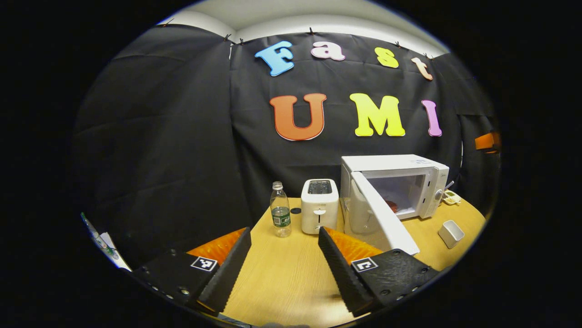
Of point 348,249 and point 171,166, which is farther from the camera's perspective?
point 171,166

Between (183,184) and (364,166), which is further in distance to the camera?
(183,184)

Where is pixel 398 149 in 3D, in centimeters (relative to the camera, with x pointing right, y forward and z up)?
(63.6, 67.0, 11.3)

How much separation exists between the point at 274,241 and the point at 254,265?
126mm

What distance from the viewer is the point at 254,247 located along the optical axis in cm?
37.2

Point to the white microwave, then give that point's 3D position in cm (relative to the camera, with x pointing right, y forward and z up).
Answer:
[411,166], at (38.4, 34.0, -0.1)

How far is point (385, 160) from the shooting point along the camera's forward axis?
472mm

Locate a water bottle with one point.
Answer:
[281,209]

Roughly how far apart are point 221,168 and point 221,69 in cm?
66.6

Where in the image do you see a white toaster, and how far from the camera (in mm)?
(319, 205), 393 mm

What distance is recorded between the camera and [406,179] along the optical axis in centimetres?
45.0

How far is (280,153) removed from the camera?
2.482 ft

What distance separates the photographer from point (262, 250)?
1.172 ft

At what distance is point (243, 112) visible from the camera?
710mm

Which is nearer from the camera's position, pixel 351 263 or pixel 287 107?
pixel 351 263

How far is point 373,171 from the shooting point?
1.169 ft

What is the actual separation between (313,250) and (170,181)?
2.102ft

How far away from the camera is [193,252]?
7.4 cm

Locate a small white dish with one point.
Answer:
(451,233)

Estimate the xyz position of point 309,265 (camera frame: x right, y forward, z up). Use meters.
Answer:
(0.050, 0.290, -0.289)

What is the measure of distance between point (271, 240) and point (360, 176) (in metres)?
0.34
